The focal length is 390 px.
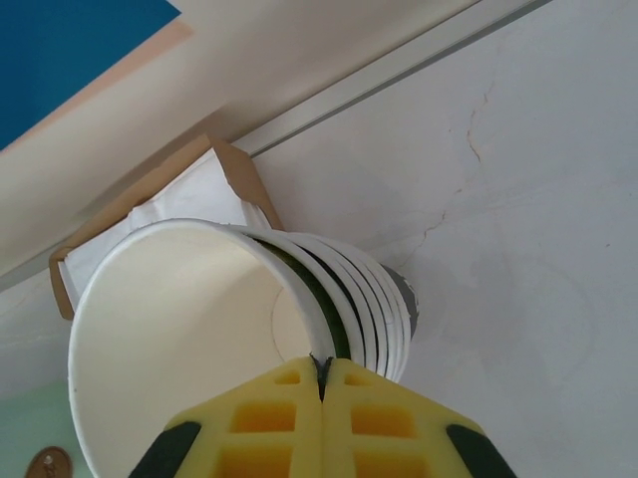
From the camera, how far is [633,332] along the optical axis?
9.21 inches

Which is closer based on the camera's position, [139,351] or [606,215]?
[139,351]

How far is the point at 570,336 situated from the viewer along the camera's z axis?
0.25 meters

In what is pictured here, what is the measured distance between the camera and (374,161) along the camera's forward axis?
12.04 inches

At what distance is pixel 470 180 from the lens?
27.8 centimetres

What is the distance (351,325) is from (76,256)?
1.129 ft

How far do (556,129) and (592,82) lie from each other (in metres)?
0.04

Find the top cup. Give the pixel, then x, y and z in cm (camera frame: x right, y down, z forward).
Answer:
(180,330), at (-5.3, 3.5, 15.2)

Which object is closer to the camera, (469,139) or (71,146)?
(469,139)

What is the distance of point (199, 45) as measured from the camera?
252 mm

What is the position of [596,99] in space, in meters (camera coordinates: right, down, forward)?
(0.181, -0.091, 0.251)

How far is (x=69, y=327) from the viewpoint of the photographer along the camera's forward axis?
1.417 ft

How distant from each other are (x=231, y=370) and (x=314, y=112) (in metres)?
0.24

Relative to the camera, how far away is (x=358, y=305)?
130 mm

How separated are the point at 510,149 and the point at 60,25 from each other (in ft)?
0.93

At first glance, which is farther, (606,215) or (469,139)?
(469,139)

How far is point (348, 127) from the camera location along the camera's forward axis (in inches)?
12.47

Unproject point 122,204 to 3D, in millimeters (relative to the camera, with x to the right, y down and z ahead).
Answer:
(-176, -31, 352)
